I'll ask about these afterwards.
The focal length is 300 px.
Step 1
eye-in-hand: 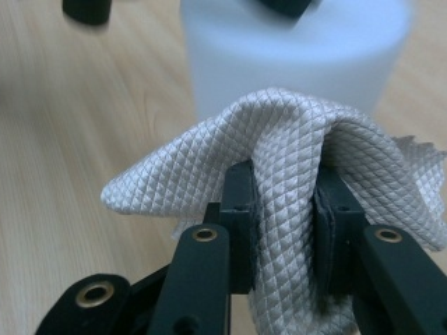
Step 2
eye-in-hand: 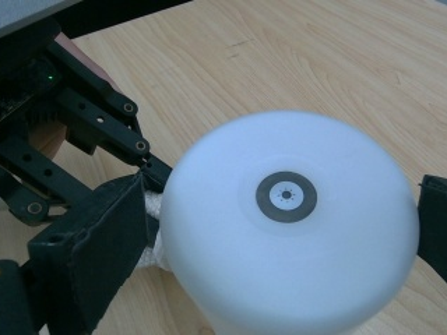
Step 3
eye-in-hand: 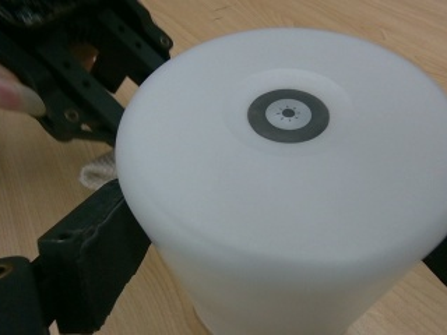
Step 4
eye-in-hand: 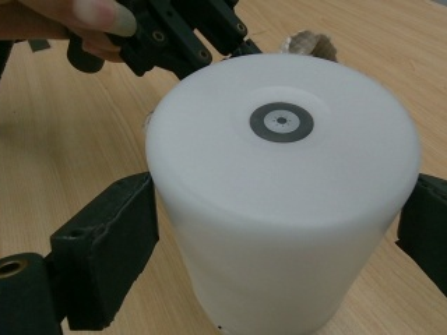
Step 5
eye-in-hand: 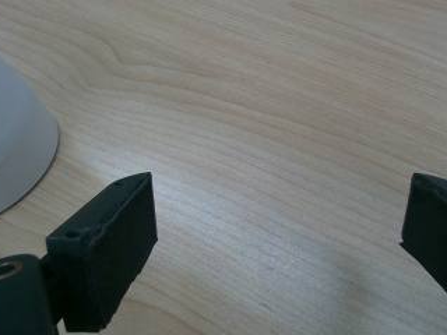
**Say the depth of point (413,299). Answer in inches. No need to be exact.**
From the viewpoint of this photo, point (413,299) is 4 inches away.

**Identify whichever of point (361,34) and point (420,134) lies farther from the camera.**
Between point (361,34) and point (420,134), the more distant from the lens is point (361,34).

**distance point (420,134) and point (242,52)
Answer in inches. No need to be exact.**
Point (420,134) and point (242,52) are 5 inches apart.

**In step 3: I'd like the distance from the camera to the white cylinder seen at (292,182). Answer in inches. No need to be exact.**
The camera is separated from the white cylinder seen at (292,182) by 2 inches.

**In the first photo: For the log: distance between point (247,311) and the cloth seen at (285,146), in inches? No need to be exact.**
A string stretched from point (247,311) to the cloth seen at (285,146) would measure 4 inches.

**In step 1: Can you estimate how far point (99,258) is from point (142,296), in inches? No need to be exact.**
The distance of point (142,296) from point (99,258) is about 5 inches.

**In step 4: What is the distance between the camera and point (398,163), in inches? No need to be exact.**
The camera is separated from point (398,163) by 3 inches.

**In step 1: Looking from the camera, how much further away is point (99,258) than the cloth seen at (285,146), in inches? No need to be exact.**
Relative to the cloth seen at (285,146), point (99,258) is further back by 4 inches.

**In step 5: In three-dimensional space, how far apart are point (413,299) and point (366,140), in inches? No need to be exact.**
The Euclidean distance from point (413,299) to point (366,140) measures 3 inches.

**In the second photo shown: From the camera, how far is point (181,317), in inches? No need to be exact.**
Point (181,317) is at a depth of 8 inches.

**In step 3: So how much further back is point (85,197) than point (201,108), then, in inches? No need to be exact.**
Seen from the camera, point (85,197) lies further off than point (201,108) by about 6 inches.

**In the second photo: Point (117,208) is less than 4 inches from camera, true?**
yes

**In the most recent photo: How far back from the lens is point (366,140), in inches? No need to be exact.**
Point (366,140) lies at roughly 6 inches from the camera.

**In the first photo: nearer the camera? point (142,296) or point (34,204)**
Between point (142,296) and point (34,204), the one more in the foreground is point (142,296).

